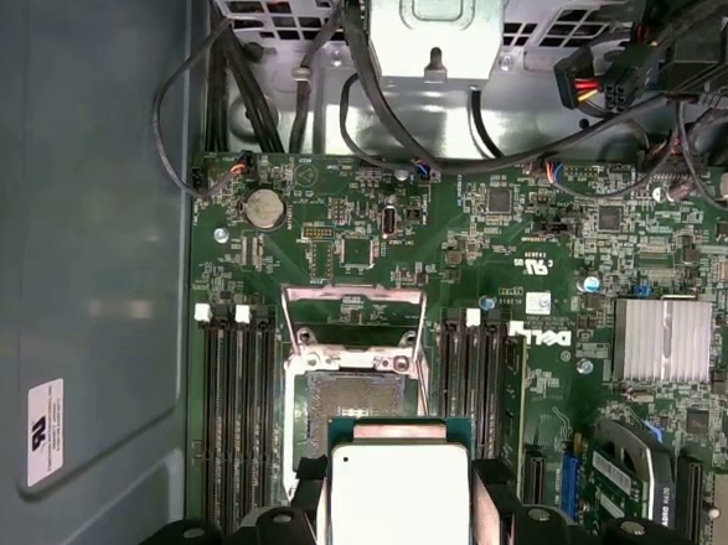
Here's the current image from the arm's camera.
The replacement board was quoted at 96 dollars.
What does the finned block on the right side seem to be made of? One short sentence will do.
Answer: It seems to be made of silver-colored metal.
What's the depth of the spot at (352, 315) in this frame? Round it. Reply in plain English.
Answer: The spot at (352, 315) sits about 26 centimetres away.
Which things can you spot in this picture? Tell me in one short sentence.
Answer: I can see a green circuit board, memory slots, a processor socket, a finned heat sink, a coin battery, cables and a gripper holding a processor.
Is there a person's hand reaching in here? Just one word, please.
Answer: No
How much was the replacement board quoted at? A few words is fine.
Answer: 96 dollars
